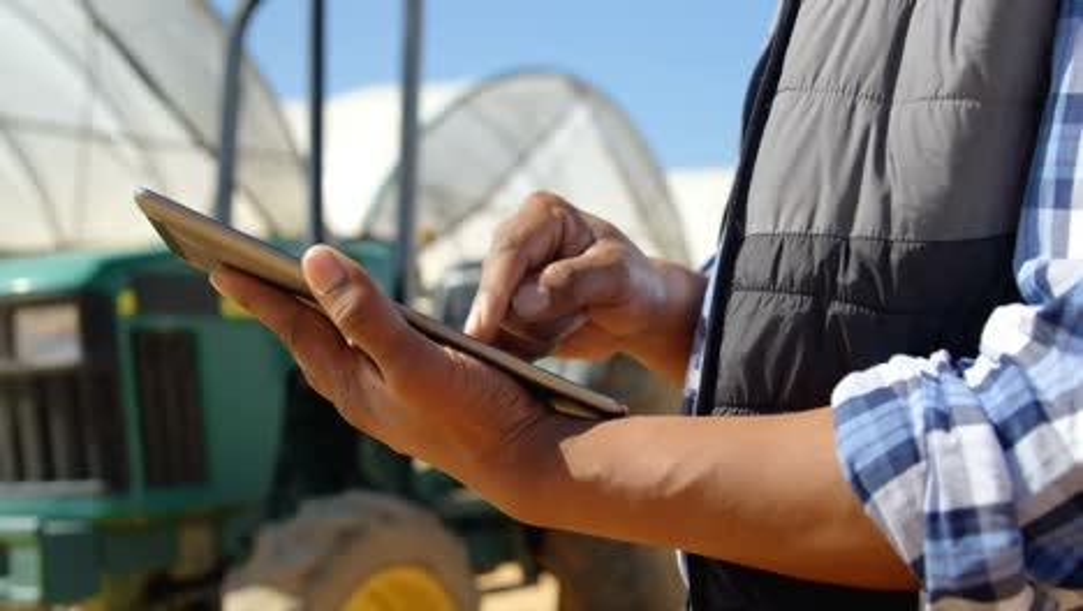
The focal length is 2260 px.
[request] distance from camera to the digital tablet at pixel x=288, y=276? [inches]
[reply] approx. 38.1 inches
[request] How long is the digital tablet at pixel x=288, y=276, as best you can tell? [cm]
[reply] approx. 22.5 centimeters
